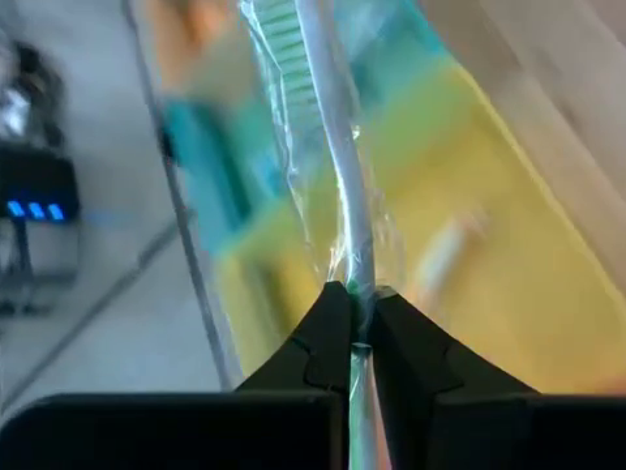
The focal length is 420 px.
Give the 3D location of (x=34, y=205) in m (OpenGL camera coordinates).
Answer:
(-1.784, 0.188, -2.750)

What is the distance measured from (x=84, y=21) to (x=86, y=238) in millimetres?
1579

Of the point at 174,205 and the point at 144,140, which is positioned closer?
the point at 174,205

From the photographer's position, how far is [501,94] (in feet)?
0.894

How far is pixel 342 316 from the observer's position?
86 mm

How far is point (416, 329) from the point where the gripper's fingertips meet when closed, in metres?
0.030

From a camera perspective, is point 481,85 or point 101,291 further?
point 101,291

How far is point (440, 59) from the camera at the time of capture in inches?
9.17

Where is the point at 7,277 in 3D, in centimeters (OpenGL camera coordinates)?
(-192.7, -26.8, -270.3)

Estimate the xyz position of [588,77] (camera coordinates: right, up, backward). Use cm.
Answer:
(16.0, 9.1, -23.9)

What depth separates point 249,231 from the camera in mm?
337

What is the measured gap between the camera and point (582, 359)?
231mm

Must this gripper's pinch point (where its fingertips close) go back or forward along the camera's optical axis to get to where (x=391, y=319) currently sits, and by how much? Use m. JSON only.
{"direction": "back", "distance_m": 0.024}

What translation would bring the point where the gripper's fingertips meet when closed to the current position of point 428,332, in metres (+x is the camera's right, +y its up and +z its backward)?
(0.008, 0.002, 0.030)

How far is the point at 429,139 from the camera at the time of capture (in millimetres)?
299

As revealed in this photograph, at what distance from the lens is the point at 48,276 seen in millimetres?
2854

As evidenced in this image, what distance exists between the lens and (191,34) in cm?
51.7

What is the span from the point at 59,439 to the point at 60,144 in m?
3.784

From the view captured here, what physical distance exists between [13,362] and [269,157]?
408.7cm

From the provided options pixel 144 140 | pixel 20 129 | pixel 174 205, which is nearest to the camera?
pixel 174 205

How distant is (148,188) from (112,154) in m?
0.511

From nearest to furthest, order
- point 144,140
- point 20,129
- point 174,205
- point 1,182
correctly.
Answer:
point 174,205 < point 144,140 < point 1,182 < point 20,129

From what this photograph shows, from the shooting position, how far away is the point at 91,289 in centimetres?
270.0

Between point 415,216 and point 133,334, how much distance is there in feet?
7.703

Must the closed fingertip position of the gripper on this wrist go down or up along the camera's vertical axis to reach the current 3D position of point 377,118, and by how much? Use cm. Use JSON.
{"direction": "up", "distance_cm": 9.2}

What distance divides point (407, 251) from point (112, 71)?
295.4cm
